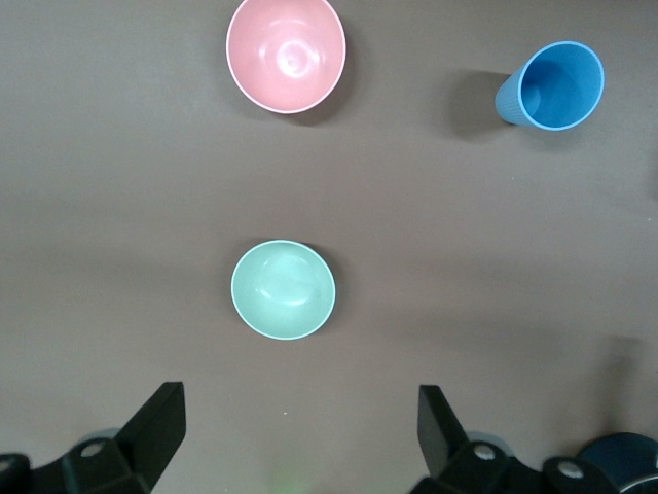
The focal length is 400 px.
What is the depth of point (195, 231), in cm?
55.9
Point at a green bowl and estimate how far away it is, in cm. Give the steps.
Pixel: (282, 283)
Endpoints: (231, 289), (334, 289)
Span in pixels = 334 - 231 = 103 px
Actual span ≈ 13.9 cm
Distance = focal length * actual span / span in pixels = 400 * 13.9 / 103 = 54.0 cm
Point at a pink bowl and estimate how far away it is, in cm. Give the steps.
Pixel: (286, 50)
Endpoints: (227, 56), (344, 56)
Span in pixels = 344 - 227 = 117 px
Actual span ≈ 13.6 cm
Distance = focal length * actual span / span in pixels = 400 * 13.6 / 117 = 46.5 cm
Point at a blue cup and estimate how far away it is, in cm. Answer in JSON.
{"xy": [553, 92], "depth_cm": 46.6}
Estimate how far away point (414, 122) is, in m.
0.510
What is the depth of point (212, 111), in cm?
52.0
